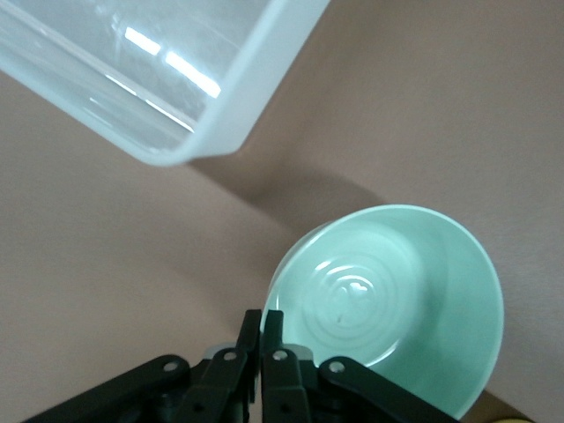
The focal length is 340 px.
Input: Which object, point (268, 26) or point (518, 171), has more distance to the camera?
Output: Point (518, 171).
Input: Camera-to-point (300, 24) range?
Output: 147 mm.
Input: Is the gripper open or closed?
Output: The gripper looks closed, with its fingertips together at the container's rim.
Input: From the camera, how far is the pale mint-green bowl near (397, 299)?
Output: 196 mm.
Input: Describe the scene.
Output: A pale mint-green round container sits on a plain brownish surface, with black gripper fingers at its rim. Part of a clear plastic tub is at the upper left, and a bit of something yellowish shows at the bottom right edge.
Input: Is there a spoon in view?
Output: No, there is no spoon in view.
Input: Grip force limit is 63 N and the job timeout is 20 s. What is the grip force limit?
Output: The grip force limit is 63 N.
